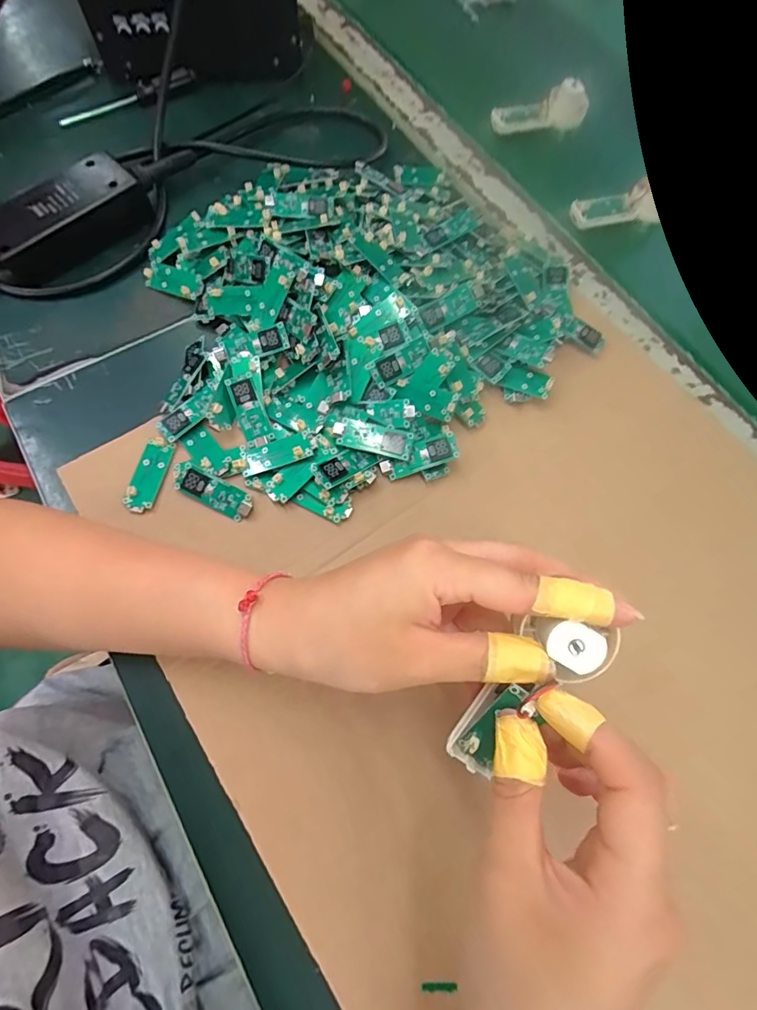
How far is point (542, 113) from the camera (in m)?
0.426
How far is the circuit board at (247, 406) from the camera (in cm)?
31.2
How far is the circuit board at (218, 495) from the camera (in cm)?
29.8
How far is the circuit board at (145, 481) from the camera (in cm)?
30.2
